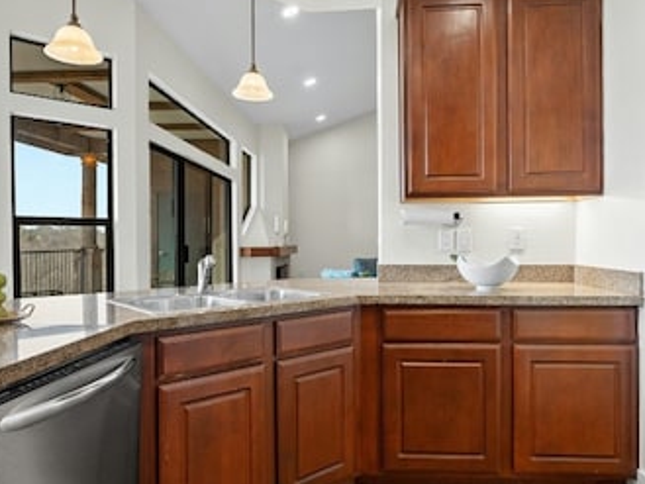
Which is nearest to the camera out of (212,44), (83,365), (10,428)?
(10,428)

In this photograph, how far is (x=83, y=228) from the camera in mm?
4113

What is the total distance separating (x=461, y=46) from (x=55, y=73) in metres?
2.69

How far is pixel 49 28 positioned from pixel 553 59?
3118 millimetres

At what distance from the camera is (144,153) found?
4390 millimetres

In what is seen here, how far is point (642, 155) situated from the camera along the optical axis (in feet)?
8.09

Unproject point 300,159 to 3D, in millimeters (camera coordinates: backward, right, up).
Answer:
(-9941, -356, 1386)

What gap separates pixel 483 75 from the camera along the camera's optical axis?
2876 millimetres

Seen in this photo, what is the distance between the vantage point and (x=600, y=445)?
2551 mm

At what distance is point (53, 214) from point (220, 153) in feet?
11.3

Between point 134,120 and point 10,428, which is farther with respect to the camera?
point 134,120

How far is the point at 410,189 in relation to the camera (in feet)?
9.66

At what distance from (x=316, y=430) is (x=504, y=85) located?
184 cm

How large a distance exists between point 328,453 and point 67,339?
4.47 ft

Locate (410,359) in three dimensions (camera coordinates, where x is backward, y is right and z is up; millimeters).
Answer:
(-2637, 397, -527)

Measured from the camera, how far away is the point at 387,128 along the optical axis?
3313mm

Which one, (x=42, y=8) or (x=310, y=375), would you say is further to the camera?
(x=42, y=8)

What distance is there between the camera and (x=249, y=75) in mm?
3512

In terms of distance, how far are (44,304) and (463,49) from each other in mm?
2209

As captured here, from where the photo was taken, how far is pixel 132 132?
4.23 meters

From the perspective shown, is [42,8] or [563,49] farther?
[42,8]

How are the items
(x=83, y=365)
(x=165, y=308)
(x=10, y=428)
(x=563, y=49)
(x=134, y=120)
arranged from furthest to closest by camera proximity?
1. (x=134, y=120)
2. (x=563, y=49)
3. (x=165, y=308)
4. (x=83, y=365)
5. (x=10, y=428)

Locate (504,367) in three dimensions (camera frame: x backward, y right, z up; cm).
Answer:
(-259, 81, -55)
